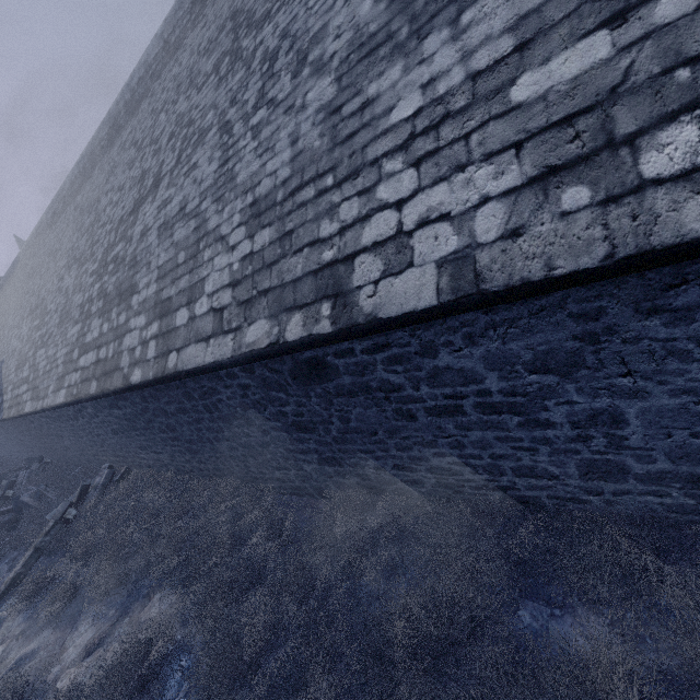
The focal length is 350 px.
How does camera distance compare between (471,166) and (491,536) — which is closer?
(471,166)

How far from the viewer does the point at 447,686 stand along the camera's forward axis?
2750mm

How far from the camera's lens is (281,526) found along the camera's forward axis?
16.8ft

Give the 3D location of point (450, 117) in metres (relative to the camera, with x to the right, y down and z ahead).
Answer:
(0.75, -1.75, 2.63)

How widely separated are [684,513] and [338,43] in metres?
5.40

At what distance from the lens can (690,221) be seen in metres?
1.63

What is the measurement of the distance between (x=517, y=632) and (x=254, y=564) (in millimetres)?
3308

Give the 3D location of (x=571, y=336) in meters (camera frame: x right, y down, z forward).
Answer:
(1.48, -0.09, 2.34)

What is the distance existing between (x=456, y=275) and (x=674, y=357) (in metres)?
1.40

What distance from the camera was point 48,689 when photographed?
495 centimetres

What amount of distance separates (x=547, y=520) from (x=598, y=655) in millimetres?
964

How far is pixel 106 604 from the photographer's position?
19.5ft

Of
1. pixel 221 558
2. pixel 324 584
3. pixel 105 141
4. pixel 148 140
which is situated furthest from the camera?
pixel 105 141

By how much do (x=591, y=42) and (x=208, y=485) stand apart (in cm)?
790

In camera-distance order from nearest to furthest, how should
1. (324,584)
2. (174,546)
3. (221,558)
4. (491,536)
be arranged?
(491,536), (324,584), (221,558), (174,546)

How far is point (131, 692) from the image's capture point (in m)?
4.01

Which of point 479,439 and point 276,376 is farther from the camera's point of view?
point 276,376

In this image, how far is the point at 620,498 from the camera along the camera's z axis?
2.97 meters

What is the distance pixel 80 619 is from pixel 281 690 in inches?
193

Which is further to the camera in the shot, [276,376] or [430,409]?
[276,376]

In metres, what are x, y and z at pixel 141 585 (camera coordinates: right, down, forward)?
(-3.44, 3.89, 5.77)

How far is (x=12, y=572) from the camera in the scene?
783 cm

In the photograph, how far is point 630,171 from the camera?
1839 mm
